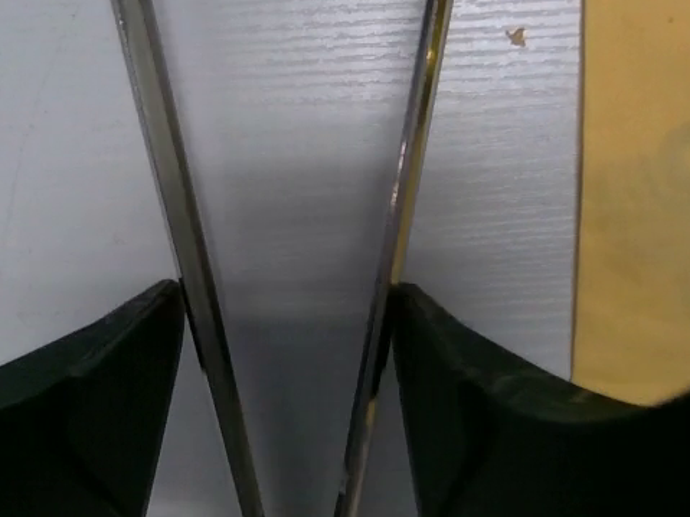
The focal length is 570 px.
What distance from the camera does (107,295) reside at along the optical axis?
0.157 metres

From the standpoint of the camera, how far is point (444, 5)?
0.135 metres

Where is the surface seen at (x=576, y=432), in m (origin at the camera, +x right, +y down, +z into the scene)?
(0.018, 0.014, 0.047)

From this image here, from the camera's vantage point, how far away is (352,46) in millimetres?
138

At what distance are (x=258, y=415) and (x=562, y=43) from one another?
0.411 ft

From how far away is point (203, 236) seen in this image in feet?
0.496

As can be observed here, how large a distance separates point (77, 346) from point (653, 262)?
0.133m

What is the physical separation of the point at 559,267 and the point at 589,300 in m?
0.012

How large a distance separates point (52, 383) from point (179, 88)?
0.089m

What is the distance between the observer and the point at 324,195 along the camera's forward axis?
0.481 feet

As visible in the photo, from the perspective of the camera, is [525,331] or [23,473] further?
[525,331]

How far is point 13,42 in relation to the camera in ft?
0.468

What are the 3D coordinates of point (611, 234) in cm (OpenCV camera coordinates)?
(6.6, -0.6, 14.4)

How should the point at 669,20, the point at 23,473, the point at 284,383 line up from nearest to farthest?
the point at 23,473 → the point at 669,20 → the point at 284,383

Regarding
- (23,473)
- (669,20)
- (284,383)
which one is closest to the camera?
(23,473)

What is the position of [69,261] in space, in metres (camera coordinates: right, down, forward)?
(-0.078, 0.001, 0.155)

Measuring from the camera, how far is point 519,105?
0.455 ft

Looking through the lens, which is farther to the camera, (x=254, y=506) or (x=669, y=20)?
(x=254, y=506)

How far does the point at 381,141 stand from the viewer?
143mm

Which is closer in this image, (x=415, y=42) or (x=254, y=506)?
(x=415, y=42)

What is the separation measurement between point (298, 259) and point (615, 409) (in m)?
0.095

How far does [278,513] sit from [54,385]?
4.30 inches

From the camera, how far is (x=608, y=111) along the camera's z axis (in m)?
0.138
